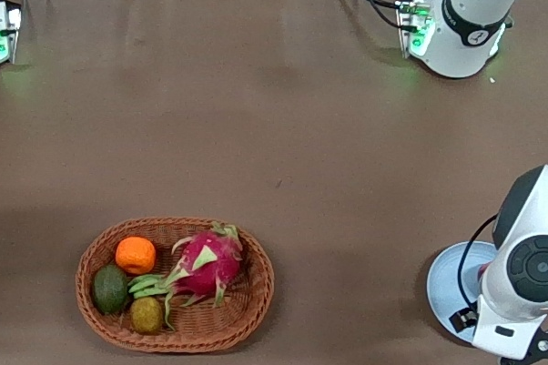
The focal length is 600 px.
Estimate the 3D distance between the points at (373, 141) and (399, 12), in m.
0.340
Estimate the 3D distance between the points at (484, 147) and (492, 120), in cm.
7.3
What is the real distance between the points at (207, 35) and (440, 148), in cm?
55.2
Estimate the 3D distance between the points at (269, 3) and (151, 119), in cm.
39.2
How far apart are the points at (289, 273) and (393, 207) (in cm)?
25.0
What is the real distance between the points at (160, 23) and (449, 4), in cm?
59.7
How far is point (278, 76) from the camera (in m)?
1.284
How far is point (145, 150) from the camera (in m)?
1.233
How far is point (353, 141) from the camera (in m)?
1.227
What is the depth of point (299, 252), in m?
1.147
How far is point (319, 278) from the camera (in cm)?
112.3
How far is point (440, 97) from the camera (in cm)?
126.2
